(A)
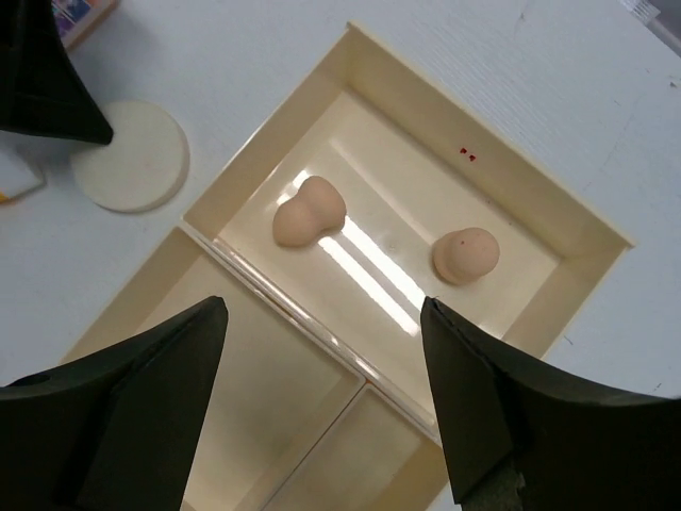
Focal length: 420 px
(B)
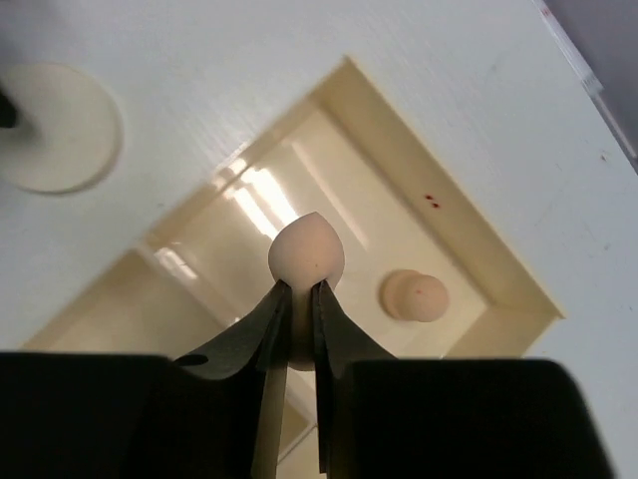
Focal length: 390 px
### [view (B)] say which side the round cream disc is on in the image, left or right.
left

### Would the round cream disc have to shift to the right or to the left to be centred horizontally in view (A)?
right

